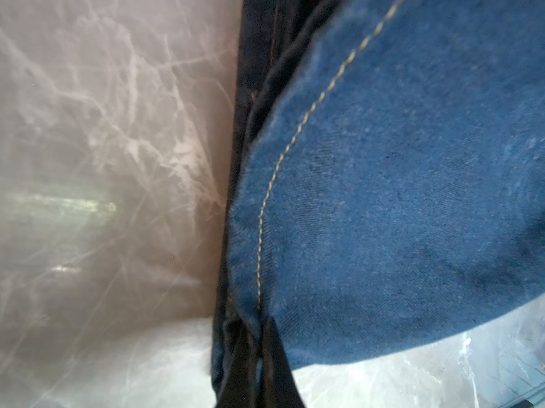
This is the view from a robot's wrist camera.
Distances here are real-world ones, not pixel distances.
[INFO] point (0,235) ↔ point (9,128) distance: 0.030 metres.
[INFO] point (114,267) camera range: 0.081 metres.
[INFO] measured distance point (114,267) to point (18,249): 0.027 metres.
